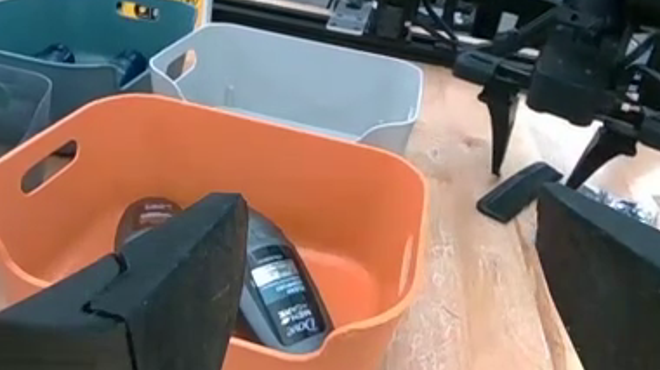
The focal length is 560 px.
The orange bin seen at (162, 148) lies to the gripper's left.
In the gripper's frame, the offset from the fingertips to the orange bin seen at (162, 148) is 12.2 cm left, 9.2 cm down and 22.7 cm forward.
